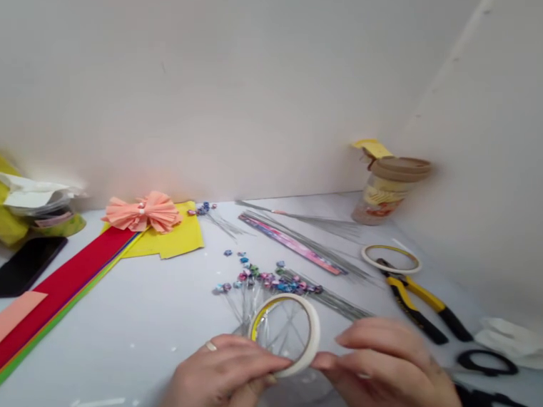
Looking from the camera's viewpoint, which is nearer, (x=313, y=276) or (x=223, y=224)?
(x=313, y=276)

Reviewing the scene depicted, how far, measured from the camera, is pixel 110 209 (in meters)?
0.389

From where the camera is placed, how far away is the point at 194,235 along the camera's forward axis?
437 millimetres

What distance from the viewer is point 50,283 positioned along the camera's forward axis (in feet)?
0.961

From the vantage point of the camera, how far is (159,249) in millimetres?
395

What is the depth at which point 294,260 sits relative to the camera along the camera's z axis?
0.405m

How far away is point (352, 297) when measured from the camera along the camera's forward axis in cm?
35.6

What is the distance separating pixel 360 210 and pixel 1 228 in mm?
692

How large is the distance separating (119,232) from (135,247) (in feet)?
0.210

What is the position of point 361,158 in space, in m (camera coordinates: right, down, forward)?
(0.184, -0.123, 0.531)

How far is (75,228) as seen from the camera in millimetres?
423

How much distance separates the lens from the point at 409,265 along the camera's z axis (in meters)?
0.411

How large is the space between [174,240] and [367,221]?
1.354 ft

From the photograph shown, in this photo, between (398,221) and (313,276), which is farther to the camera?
(398,221)

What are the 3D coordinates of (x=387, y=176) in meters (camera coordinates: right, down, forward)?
(0.197, -0.061, 0.441)

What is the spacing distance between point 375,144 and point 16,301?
71.8 centimetres

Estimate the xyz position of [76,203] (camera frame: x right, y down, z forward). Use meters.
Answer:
(-0.442, -0.001, 0.443)

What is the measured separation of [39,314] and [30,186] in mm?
338

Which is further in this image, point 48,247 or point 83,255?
point 48,247

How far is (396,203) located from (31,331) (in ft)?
2.125

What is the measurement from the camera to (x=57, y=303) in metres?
0.268
